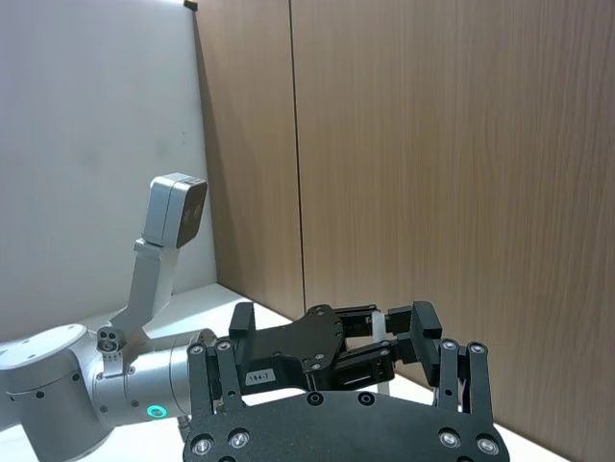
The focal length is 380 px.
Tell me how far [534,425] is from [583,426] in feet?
0.168

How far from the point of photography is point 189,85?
946mm

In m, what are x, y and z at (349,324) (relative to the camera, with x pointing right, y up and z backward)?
(0.030, -0.071, -0.288)

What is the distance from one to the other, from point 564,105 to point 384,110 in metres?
0.217

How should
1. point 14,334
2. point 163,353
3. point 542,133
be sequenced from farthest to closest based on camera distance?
point 14,334 > point 542,133 > point 163,353

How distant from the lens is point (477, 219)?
0.436 meters

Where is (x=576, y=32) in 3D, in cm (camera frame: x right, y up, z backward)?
(23.8, 17.7, -33.4)

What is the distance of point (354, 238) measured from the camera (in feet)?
1.960

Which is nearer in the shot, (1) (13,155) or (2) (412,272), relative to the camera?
(2) (412,272)

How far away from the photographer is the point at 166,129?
92.7 centimetres

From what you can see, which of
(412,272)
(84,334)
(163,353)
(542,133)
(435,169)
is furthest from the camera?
(412,272)

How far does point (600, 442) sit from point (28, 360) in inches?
20.33

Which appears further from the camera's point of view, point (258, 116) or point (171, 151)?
point (171, 151)

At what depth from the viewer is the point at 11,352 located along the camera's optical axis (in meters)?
0.271

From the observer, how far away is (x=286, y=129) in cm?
69.8

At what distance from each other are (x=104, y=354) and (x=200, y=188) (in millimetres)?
134

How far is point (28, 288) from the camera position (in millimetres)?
791

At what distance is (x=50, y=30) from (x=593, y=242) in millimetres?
966

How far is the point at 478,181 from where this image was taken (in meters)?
0.428

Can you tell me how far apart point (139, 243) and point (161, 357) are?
81 mm

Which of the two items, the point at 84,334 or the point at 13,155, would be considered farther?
the point at 13,155

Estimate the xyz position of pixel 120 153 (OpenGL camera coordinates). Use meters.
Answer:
(-0.436, 0.179, -0.866)

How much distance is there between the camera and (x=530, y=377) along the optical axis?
0.422m
